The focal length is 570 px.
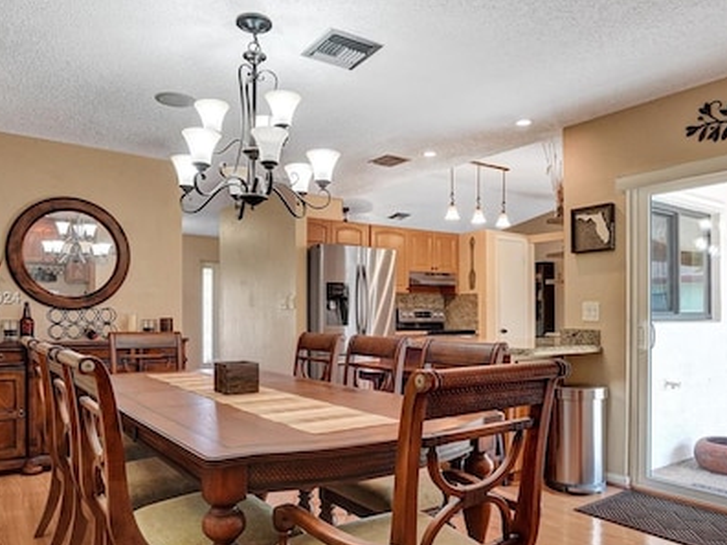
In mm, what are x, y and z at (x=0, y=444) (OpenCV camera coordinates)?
(-2433, 1164, 3819)

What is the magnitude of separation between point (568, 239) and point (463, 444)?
2684 mm

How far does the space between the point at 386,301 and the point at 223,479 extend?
15.8 ft

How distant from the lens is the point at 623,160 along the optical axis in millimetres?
3663

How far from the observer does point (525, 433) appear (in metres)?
1.39

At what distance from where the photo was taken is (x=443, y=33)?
2.75m

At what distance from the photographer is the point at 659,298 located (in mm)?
3721

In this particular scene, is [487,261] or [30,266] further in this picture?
[487,261]

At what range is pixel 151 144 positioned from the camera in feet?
14.8

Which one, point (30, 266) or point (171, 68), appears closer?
point (171, 68)

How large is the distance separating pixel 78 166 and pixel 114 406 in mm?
3683

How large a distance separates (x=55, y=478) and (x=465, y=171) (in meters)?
4.63

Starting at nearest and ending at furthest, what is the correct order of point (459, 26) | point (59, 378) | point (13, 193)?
point (59, 378), point (459, 26), point (13, 193)

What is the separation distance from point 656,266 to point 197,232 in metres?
6.86

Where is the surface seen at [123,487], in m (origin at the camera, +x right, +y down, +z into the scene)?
(-0.62, 0.56, 1.47)

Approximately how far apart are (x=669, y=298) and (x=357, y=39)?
8.69 ft

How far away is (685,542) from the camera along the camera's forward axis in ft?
8.74

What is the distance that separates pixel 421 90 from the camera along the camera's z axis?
11.3 feet

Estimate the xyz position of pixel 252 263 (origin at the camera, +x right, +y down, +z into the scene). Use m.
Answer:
(-1.21, -0.09, 6.30)

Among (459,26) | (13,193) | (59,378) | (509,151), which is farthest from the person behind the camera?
(509,151)

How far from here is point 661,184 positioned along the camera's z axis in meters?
3.45

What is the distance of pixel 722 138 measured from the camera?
3183 millimetres

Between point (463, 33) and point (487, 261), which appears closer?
point (463, 33)
